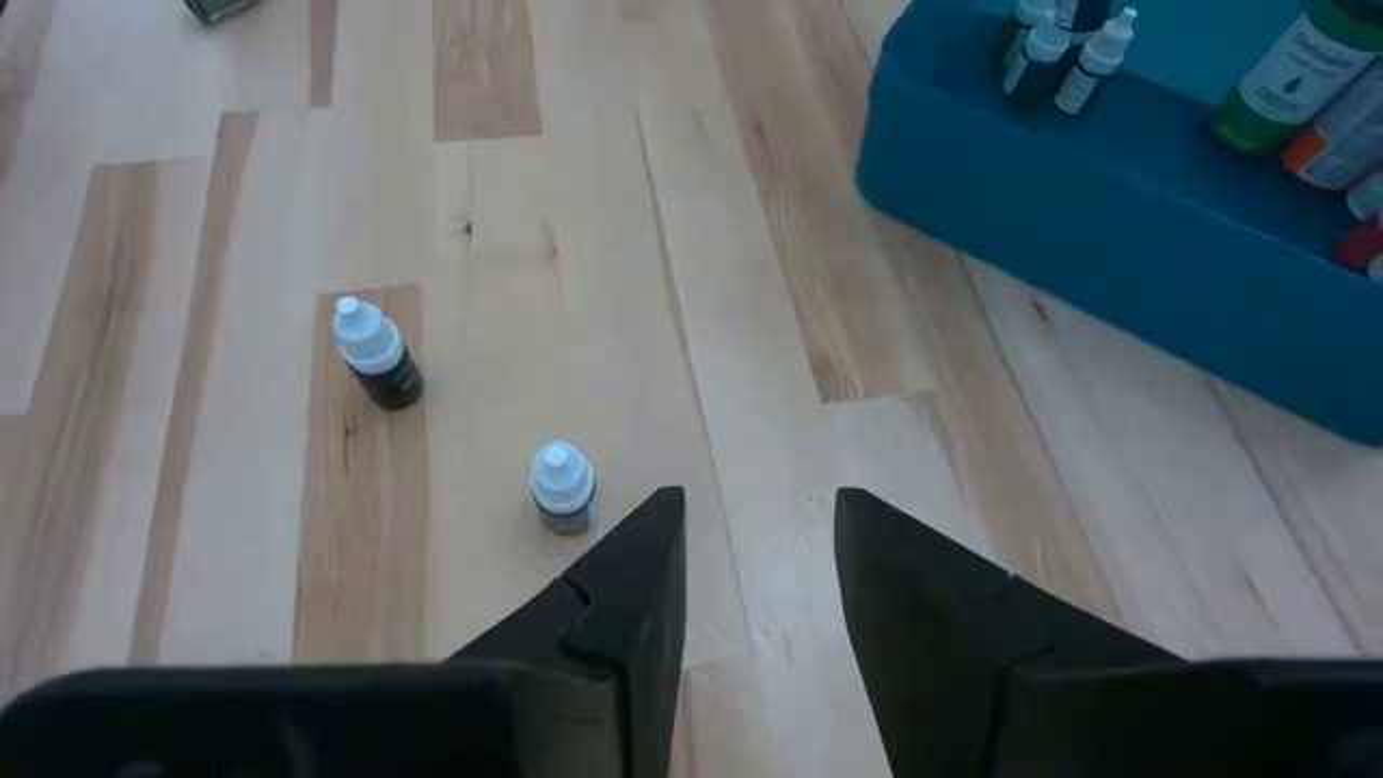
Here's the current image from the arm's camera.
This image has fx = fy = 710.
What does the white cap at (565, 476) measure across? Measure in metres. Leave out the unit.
0.017

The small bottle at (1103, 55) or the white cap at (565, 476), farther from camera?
small bottle

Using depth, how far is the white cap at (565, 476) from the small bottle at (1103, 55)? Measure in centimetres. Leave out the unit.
30.6

